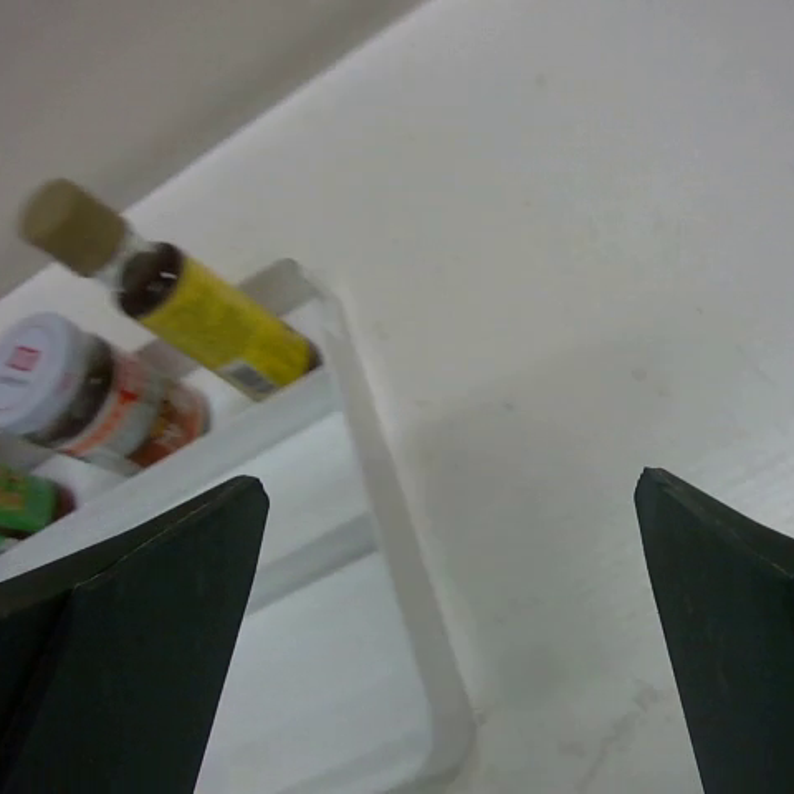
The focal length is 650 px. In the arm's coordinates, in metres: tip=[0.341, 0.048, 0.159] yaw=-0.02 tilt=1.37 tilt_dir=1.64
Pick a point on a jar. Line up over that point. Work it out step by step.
Jar: at (62, 389)
Where the gripper would land: (600, 592)
Gap right in the image: about -0.215 m
Gap up in the image: about 0.093 m
Image right, in the arm's axes = (cos(yaw), sin(yaw)) = (cos(-0.02), sin(-0.02)) = (1.000, -0.020)
Image up, in the arm's axes = (-sin(yaw), cos(yaw)) = (0.020, 1.000)
Move = gap right * image right + gap up * image up = -0.215 * (1.000, -0.020) + 0.093 * (0.020, 1.000) = (-0.213, 0.097) m
Goal = tip + move = (0.341, 0.048) + (-0.213, 0.097) = (0.128, 0.145) m
Length of the move = sqrt((-0.213)^2 + 0.097^2) = 0.234 m
Already lined up (within 0.02 m)? 0.234 >= 0.02, so no
